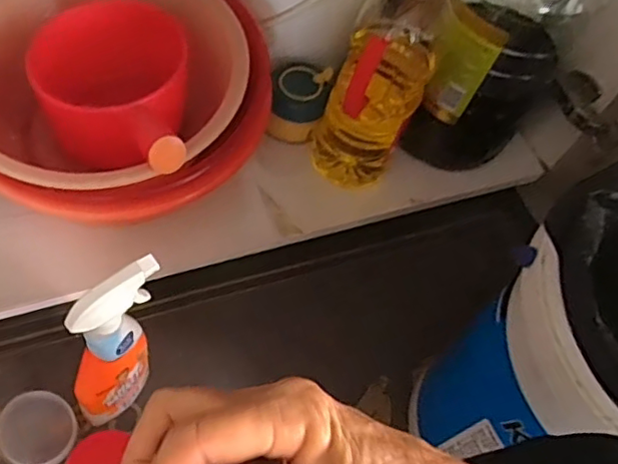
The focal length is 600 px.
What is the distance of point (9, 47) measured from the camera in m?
0.679

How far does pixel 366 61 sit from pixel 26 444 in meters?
0.543

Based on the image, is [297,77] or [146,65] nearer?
[146,65]

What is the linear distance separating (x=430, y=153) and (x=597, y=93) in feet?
0.605

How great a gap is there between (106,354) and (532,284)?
36.3 cm

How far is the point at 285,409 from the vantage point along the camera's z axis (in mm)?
199

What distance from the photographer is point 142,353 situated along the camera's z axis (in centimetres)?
60.9

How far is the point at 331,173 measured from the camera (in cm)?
83.3

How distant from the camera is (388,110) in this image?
746 mm

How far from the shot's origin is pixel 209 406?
8.63 inches

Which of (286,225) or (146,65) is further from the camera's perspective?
(286,225)

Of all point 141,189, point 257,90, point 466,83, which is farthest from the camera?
point 466,83

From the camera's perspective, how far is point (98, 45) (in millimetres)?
674

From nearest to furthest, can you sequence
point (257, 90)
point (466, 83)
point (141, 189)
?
point (141, 189)
point (257, 90)
point (466, 83)

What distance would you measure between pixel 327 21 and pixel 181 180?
291mm

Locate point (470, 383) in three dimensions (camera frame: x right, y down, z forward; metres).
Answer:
(0.152, 0.152, 0.618)

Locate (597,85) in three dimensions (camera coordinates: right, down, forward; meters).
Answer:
(0.315, -0.156, 0.809)

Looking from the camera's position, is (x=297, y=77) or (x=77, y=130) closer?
(x=77, y=130)

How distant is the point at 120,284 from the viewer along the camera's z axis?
481 millimetres

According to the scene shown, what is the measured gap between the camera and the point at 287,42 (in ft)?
2.634

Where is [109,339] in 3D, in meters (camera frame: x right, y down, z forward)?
(-0.182, 0.097, 0.515)

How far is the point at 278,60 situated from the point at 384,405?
459 mm

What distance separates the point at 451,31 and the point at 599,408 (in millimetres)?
443
